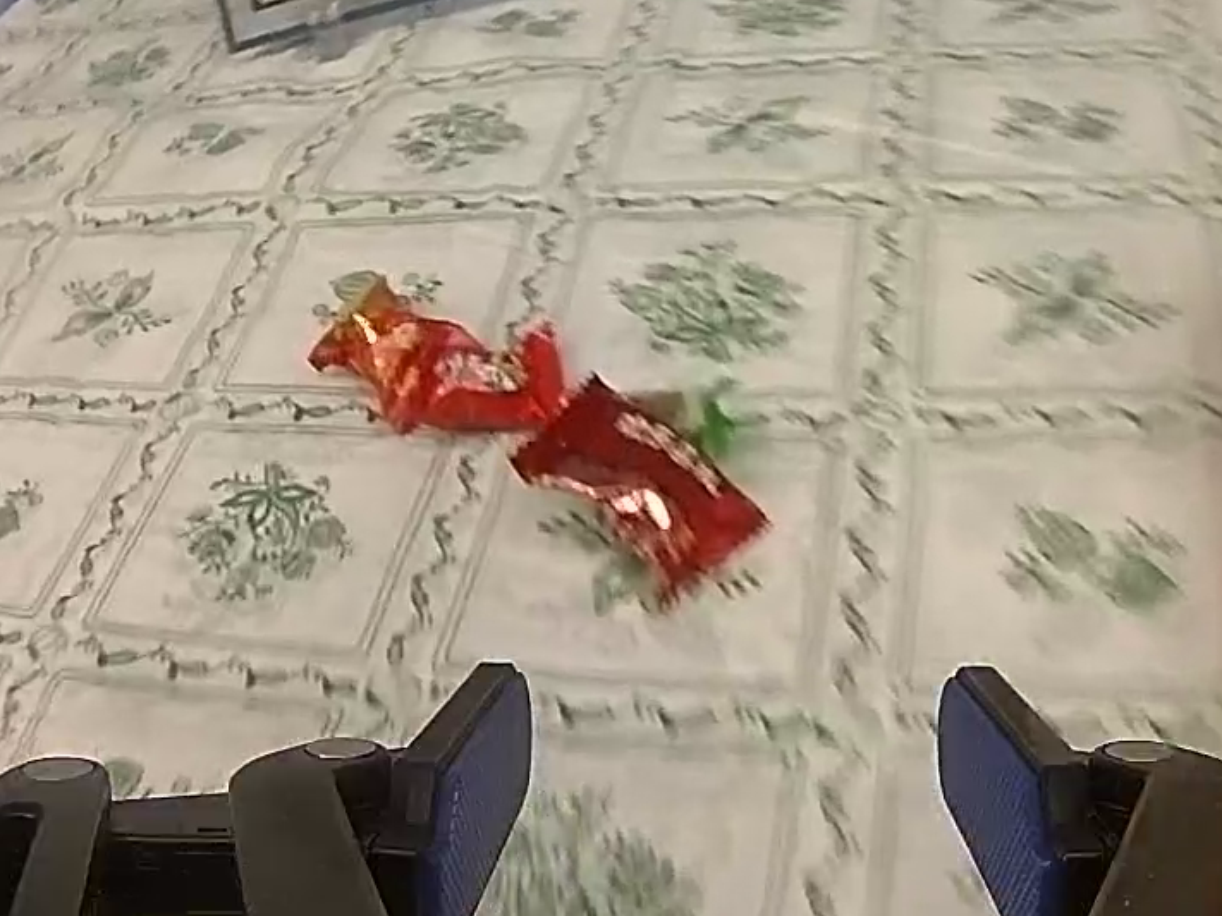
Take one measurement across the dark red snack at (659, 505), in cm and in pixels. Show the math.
Real size ~ 5.0 cm
Endpoints: (558, 416), (723, 562)
Apparent size = sqrt((723 - 558)**2 + (562 - 416)**2) = 220 px
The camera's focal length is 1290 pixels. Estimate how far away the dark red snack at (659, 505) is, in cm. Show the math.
Depth = focal length * real size / apparent size = 1290 * 5.0 / 220 = 29.3 cm
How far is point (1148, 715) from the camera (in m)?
0.242
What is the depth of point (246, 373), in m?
0.360
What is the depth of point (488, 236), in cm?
38.8
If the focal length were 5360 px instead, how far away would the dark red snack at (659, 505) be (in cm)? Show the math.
Depth = focal length * real size / apparent size = 5360 * 5.0 / 220 = 121.8 cm
